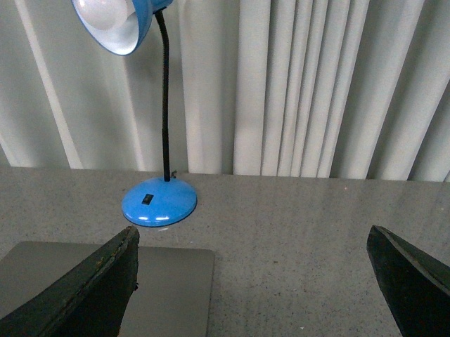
Give me the in-plane correction for aiming the gripper at the laptop at (x=173, y=288). Give it in inches. A rough figure will do. Just the number. Use signs: + is right and up. Answer: -3, -10
How far does the arm still need to advance before the fingertips are even with the laptop at (x=173, y=288) (inches)? A rough figure will do. Just the number. Answer: 6
